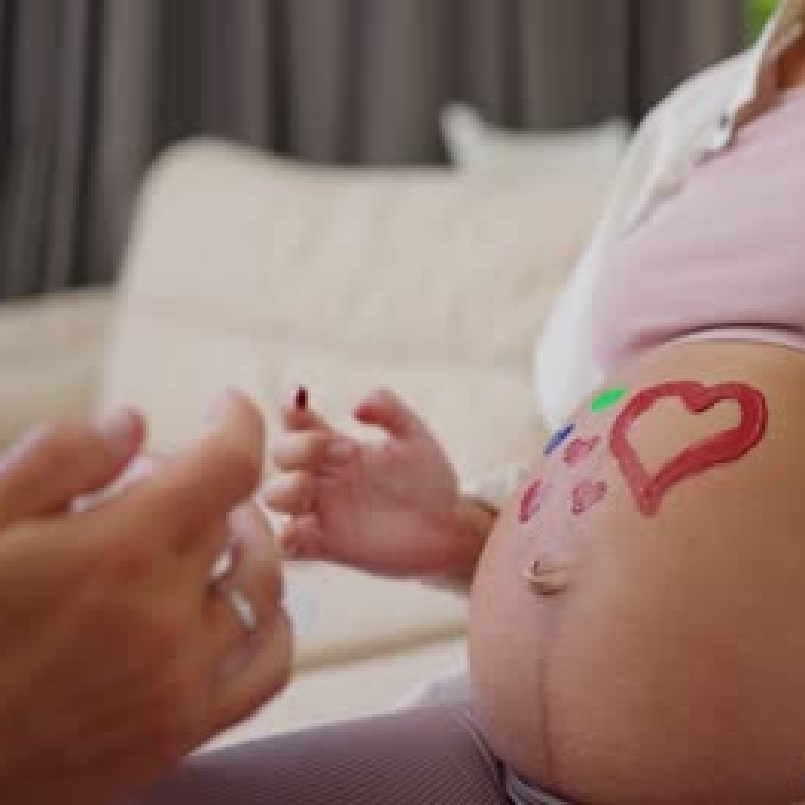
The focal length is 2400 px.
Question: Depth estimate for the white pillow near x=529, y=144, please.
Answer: About 347.4 cm.

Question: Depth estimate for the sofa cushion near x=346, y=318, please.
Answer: About 282.9 cm.

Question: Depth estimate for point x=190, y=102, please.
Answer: About 367.6 cm.

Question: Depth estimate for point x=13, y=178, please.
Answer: About 354.8 cm.

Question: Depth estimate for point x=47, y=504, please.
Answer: About 117.6 cm.

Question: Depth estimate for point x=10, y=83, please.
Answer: About 350.2 cm.

